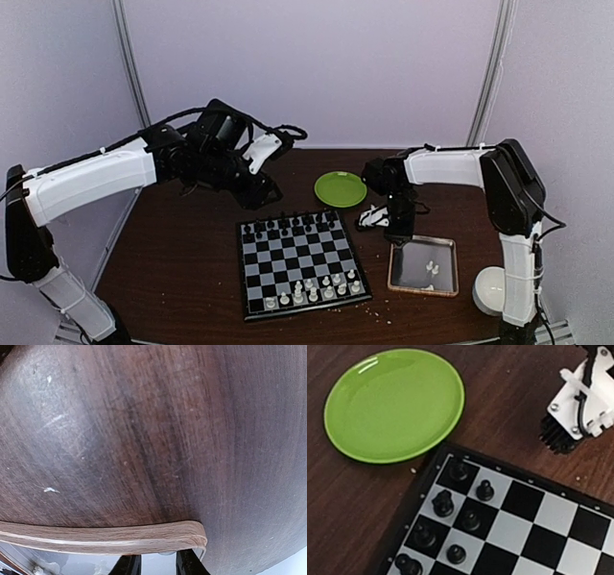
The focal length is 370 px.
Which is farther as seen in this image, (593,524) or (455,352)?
(455,352)

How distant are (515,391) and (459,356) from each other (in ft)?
0.275

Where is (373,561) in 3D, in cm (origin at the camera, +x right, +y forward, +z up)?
(-7.9, 31.8, -9.1)

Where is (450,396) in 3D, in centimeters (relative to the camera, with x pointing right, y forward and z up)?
(-1.1, 38.6, 6.7)

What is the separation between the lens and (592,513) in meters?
0.308

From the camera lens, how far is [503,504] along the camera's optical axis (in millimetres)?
318

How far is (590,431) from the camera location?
280mm

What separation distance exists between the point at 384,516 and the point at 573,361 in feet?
0.911

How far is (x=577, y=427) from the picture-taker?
0.282 meters

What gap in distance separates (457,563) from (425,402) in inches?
7.06

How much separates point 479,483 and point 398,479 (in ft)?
0.268

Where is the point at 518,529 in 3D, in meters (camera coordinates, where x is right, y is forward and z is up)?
(0.050, 0.306, -0.059)

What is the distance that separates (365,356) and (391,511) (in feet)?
0.703

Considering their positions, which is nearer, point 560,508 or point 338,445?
point 560,508

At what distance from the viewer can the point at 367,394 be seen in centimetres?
39.8

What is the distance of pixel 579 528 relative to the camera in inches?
11.91

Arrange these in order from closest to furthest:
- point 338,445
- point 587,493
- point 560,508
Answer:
point 560,508 → point 587,493 → point 338,445

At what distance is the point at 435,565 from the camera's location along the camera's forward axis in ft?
0.969

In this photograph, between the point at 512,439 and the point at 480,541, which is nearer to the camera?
the point at 480,541

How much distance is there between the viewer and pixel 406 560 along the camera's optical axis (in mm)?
291

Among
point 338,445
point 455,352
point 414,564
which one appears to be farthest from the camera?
point 455,352

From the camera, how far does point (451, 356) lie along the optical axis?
1.410 ft

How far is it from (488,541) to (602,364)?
176 mm
